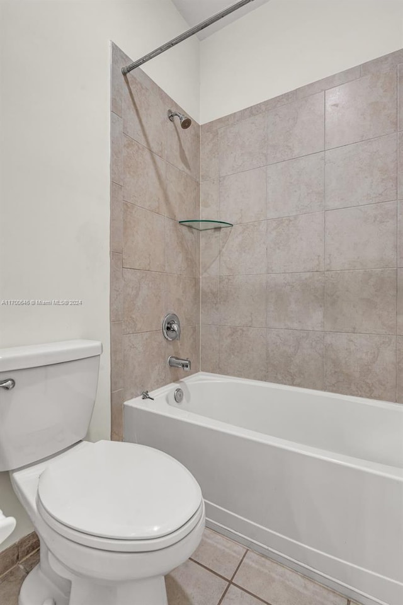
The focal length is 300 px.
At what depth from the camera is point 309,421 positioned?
164 cm

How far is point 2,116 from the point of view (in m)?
1.02

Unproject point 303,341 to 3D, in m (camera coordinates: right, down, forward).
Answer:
(0.59, 0.23, 1.73)

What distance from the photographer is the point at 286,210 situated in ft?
5.81

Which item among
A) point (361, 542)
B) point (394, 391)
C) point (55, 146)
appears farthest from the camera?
point (394, 391)

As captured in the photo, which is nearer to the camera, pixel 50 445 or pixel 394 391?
pixel 50 445

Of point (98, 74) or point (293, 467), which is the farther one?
point (98, 74)

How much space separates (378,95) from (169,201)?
3.99 ft

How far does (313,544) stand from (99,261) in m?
1.40

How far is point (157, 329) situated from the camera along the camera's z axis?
1722 mm

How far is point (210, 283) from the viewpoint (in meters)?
2.07

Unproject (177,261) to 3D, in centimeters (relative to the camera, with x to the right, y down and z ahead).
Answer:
(-15, -26, 189)

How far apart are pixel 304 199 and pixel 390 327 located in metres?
0.83

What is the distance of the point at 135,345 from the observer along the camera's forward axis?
1.58 m

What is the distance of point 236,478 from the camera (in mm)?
1206

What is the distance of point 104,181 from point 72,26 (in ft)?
2.00

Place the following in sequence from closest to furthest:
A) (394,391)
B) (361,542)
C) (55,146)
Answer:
1. (361,542)
2. (55,146)
3. (394,391)

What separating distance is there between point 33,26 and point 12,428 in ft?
4.68

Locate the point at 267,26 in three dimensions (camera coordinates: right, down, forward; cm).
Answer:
(40, -169, 182)

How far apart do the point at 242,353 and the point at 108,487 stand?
48.9 inches

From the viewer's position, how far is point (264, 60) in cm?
184

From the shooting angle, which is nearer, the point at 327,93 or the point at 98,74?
the point at 98,74

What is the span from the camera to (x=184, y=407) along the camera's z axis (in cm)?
179
